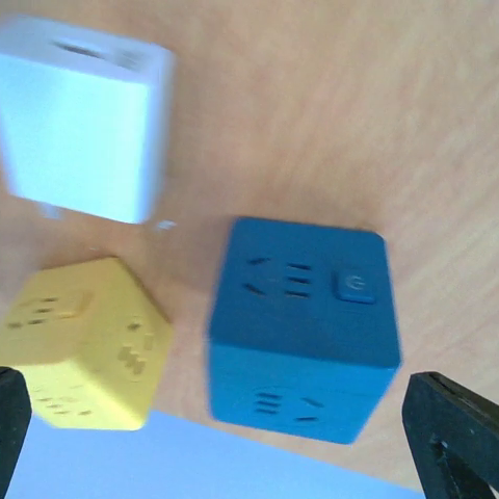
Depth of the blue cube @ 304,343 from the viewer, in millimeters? Approximately 121 millimeters.
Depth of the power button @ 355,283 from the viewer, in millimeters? Approximately 136 millimeters.
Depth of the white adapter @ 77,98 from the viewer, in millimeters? Approximately 108 millimeters.
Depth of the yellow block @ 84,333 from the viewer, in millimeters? Approximately 165 millimeters.
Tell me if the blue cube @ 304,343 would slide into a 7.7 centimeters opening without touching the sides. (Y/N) Y.
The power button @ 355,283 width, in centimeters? Approximately 1.2 centimeters.
